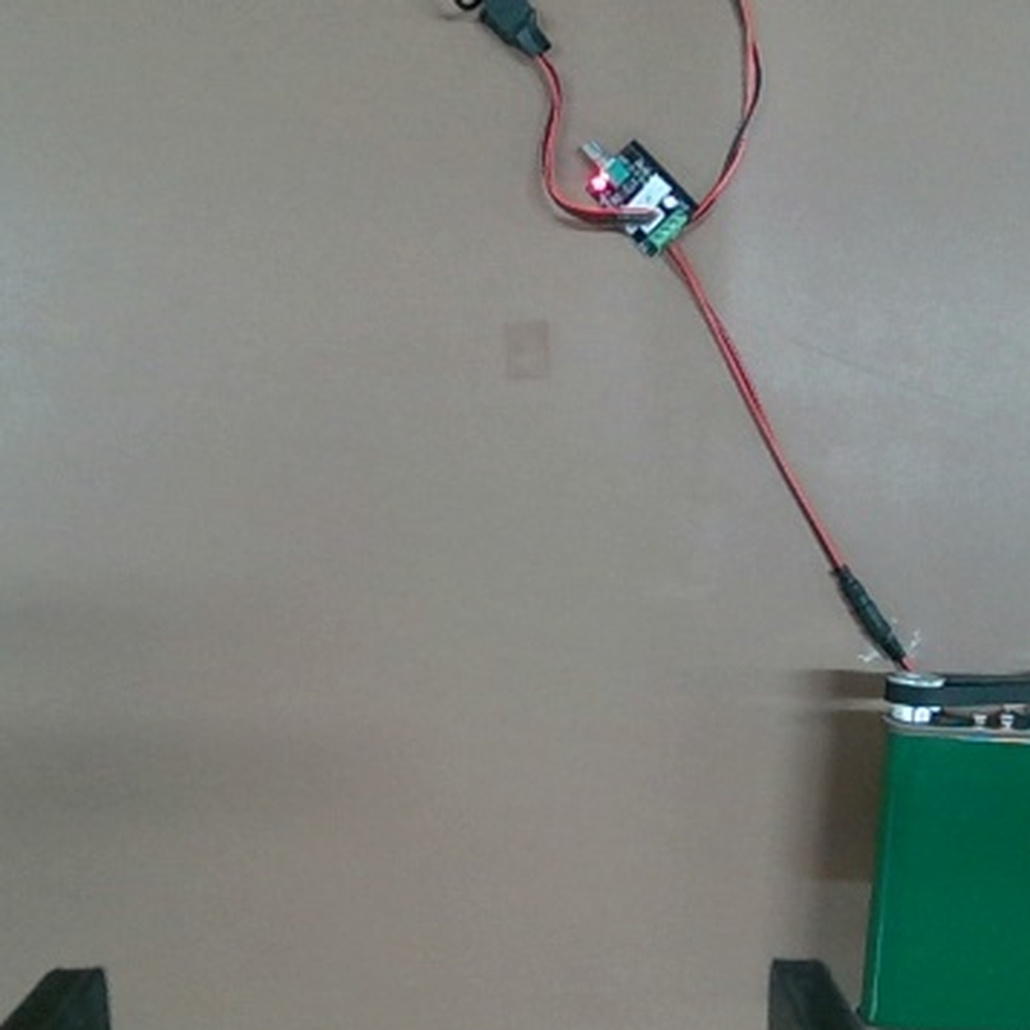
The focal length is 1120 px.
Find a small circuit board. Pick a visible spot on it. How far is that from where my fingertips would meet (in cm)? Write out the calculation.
Where the fingertips would meet: pixel (446, 989), depth ~ 16.4 cm
Small circuit board: pixel (627, 180), depth ~ 56.2 cm
Ahead = object depth - fingertip depth = 56.2 - 16.4 = 39.8 cm
Right of the fingertips ~ 6.6 cm
Down from the fingertips ~ -25.7 cm
Straight-line distance = sqrt(ahead**2 + right**2 + down**2) = sqrt(39.8**2 + 6.6**2 + (-25.7)**2) = 47.8 cm
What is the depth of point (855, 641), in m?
0.60
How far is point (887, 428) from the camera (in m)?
0.59
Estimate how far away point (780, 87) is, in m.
0.57
